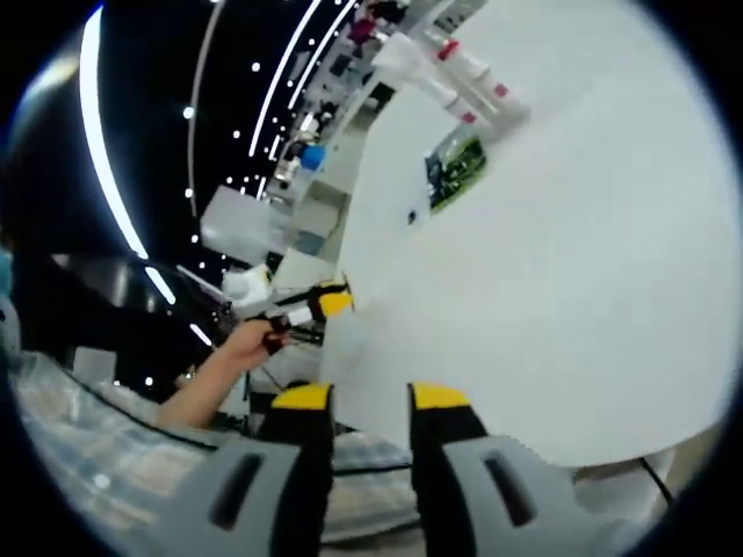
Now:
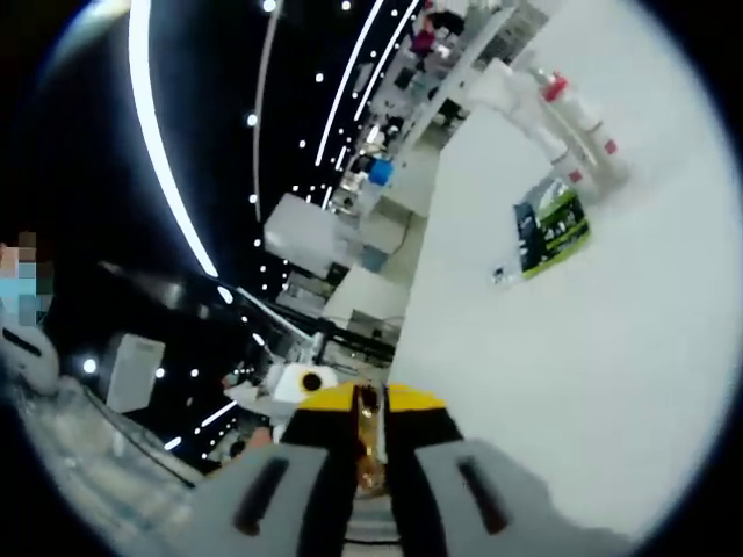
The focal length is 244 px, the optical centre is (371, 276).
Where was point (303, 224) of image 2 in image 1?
[239, 215]
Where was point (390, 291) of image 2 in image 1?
[326, 269]
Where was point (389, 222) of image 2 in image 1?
[323, 206]
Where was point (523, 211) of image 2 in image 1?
[432, 161]
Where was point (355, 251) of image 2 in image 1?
[291, 238]
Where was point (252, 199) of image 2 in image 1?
[188, 193]
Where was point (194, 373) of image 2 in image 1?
[148, 381]
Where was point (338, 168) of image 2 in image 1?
[272, 158]
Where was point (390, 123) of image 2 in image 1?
[324, 110]
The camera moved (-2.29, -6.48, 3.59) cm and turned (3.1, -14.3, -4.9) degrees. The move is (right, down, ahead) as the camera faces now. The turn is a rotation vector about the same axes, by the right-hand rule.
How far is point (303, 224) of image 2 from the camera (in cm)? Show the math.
Same point in image 1: (239, 215)
Lens distortion: too large to triangulate
Depth: about 442.9 cm
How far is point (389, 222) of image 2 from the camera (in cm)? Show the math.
Same point in image 1: (323, 206)
Lens distortion: small
Without the rotation = (323, 206) rotated by (-3.1, 14.3, 4.9) degrees = (390, 220)
Shift in y = 220 - 222 = -2 px, too small to triangulate
Depth: about 364.2 cm
